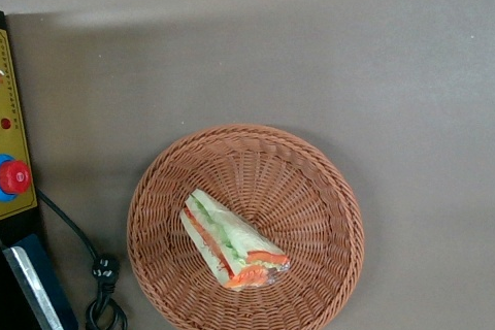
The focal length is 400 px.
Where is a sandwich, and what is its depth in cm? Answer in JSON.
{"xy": [233, 243], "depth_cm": 43.8}
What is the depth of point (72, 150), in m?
0.542
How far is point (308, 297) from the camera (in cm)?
52.4
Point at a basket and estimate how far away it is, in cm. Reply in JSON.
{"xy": [317, 189], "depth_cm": 50.3}
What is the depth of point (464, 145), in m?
0.495
